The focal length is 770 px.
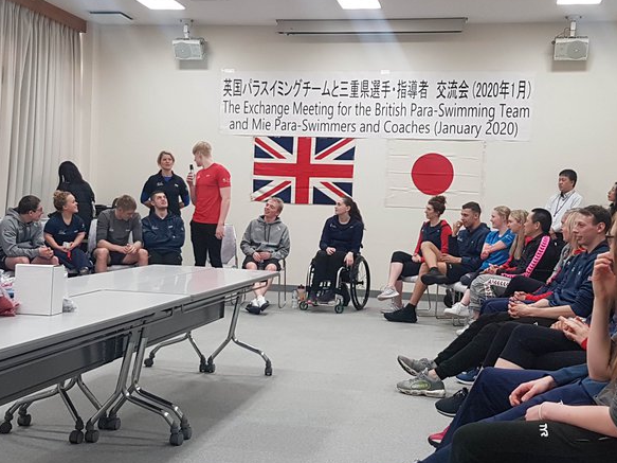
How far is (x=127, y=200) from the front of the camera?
6.56 meters

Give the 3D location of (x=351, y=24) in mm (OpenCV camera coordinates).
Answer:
(464, -2206, 8201)

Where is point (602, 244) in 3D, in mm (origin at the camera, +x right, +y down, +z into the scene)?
(1362, 59, 3533)

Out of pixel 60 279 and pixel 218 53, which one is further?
pixel 218 53

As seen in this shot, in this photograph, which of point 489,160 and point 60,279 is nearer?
point 60,279

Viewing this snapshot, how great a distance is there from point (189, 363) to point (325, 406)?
1.18 metres

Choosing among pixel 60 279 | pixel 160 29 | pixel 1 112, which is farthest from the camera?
pixel 160 29

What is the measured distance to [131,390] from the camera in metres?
3.34

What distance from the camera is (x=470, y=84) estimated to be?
817cm

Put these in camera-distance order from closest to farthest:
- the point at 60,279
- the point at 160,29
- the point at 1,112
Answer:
the point at 60,279, the point at 1,112, the point at 160,29

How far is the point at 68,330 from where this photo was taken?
234 centimetres

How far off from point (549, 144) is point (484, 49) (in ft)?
4.01

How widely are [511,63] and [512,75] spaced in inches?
5.2

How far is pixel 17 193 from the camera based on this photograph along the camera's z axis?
7779 mm

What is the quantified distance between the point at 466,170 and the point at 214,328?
359cm

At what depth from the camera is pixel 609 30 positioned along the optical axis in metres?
7.81

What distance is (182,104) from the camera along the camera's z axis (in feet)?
29.0

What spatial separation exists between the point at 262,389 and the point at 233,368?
0.51 meters

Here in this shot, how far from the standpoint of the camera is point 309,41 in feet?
28.0

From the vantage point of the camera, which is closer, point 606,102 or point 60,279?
point 60,279

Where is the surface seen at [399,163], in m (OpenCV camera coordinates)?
(0.99, -0.74, 8.35)

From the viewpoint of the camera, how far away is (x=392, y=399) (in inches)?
160

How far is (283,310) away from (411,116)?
269 centimetres
